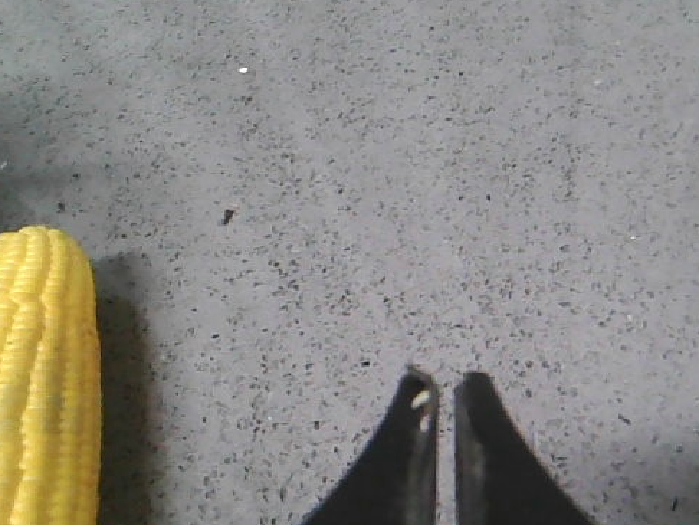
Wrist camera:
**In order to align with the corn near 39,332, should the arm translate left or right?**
Left.

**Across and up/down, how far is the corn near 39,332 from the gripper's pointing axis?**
Left 12.5 cm; down 3.6 cm.

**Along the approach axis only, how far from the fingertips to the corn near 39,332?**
9.8 cm.

